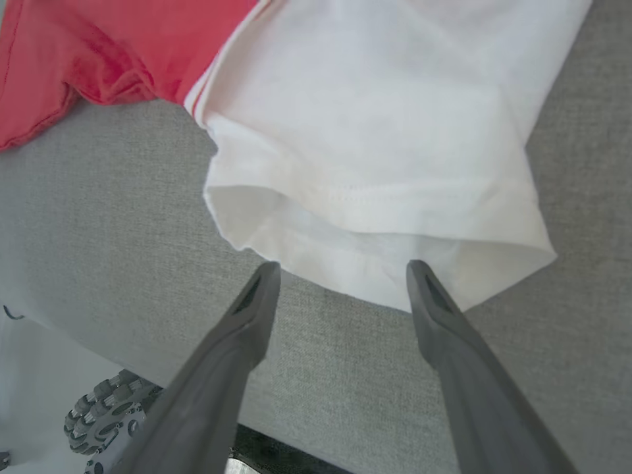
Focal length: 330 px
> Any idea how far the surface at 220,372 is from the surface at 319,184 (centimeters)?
Somewhere around 6.6 centimeters.
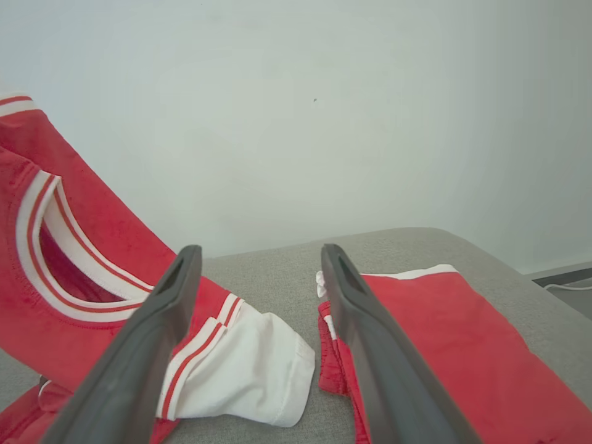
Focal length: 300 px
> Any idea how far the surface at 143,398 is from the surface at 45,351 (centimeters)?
Somewhere around 18.4 centimeters.
